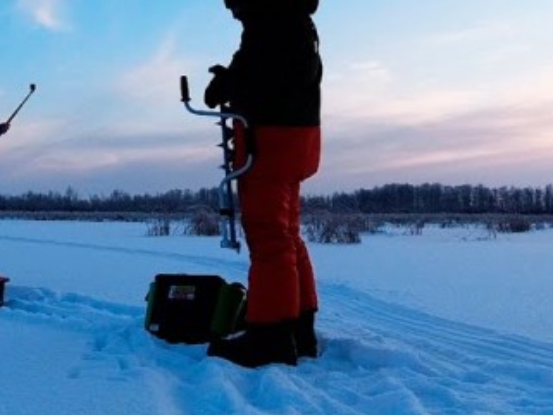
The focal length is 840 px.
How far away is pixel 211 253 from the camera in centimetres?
1094

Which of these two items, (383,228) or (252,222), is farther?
(383,228)

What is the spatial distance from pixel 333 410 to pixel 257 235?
115 centimetres

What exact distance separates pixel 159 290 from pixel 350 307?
214 cm

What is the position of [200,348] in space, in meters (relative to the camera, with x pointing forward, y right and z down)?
(4.33, -0.40, 0.71)

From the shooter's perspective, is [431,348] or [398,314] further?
[398,314]

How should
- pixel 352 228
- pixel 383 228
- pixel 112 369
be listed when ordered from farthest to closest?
pixel 383 228 > pixel 352 228 > pixel 112 369

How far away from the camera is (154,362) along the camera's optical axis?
3.71 meters

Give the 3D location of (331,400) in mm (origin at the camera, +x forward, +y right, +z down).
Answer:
(3365, 185, 720)

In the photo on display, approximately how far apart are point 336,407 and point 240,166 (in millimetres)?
1361

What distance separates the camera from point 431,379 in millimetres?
3788

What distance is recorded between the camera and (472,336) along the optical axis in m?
5.00

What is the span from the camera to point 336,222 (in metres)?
16.5

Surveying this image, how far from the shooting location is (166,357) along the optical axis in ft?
12.9

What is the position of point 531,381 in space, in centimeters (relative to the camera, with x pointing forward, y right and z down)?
(386, 102, 71)

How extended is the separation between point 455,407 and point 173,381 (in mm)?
1036

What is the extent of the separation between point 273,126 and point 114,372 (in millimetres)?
1479

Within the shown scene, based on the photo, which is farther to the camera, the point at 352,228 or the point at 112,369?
the point at 352,228

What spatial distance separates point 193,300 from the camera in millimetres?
4529

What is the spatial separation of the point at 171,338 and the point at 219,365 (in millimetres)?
770

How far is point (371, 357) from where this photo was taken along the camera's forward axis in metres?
4.23

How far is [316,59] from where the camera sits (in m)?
4.33

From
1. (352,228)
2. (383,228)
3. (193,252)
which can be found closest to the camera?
(193,252)
